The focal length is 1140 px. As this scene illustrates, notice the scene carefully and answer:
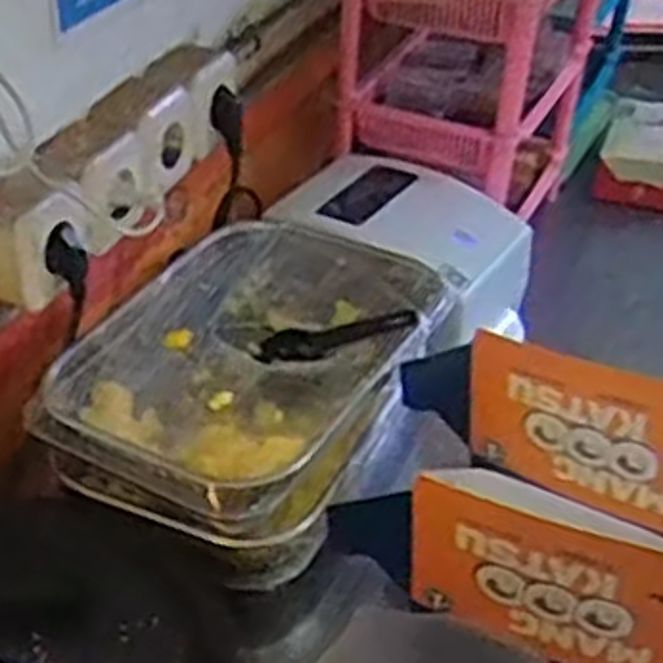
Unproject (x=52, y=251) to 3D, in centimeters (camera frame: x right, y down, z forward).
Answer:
(-20.2, -5.8, 81.9)

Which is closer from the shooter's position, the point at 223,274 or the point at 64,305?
the point at 64,305

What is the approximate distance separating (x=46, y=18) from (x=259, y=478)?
1.255ft

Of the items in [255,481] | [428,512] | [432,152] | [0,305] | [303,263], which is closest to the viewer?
[428,512]

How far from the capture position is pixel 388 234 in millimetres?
1089

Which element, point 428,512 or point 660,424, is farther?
point 660,424

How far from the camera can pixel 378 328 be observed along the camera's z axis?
2.849 ft

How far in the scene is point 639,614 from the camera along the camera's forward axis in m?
0.636

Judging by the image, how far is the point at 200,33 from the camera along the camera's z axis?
1055 millimetres

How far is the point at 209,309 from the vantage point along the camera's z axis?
0.966 m

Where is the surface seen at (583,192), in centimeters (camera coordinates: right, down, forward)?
(31.1, -17.1, 146.0)

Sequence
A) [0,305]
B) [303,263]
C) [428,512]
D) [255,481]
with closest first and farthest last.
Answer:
[428,512] → [255,481] → [0,305] → [303,263]

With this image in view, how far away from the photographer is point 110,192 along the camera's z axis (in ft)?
2.840

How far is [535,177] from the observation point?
1439mm

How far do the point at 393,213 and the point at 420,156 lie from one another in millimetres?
151

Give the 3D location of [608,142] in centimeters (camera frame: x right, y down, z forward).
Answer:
(34.7, -23.6, 148.6)

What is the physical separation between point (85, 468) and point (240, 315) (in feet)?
0.704

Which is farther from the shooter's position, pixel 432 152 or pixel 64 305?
pixel 432 152

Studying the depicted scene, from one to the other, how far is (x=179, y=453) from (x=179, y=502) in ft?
0.134

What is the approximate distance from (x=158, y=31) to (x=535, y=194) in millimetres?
595

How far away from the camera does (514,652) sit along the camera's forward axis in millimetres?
692

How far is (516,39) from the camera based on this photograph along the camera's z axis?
1.176 meters

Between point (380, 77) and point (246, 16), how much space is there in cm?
23.2
